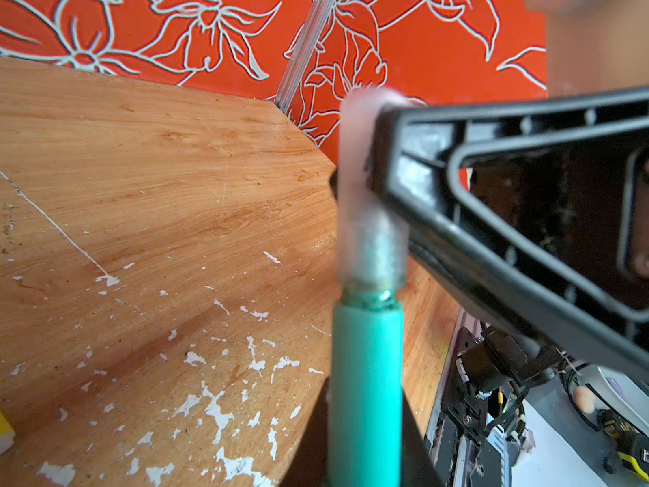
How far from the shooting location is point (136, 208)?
35.1 cm

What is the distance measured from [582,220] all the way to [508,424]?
1.615 ft

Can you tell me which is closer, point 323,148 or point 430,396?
point 430,396

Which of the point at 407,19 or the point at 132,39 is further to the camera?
the point at 407,19

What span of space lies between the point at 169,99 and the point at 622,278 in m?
0.65

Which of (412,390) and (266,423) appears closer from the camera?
(266,423)

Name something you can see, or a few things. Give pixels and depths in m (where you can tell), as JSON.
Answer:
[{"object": "green pen", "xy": [366, 379], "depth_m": 0.051}, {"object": "clear cap", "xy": [357, 189]}]

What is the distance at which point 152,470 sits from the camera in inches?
8.51

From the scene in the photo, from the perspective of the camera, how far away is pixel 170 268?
1.057ft

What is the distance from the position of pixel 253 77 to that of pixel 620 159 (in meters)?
0.82

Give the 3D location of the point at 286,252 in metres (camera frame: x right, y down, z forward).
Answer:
(-0.053, 0.011, 0.425)

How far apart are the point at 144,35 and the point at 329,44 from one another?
16.92 inches

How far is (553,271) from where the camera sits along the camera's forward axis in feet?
0.17

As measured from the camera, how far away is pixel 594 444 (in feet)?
1.59

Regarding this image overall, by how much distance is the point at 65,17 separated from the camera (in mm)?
443

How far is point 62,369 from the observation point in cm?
23.1

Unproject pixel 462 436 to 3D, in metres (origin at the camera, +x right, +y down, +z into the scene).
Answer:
(0.188, 0.243, 0.357)

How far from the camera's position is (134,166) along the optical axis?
391mm
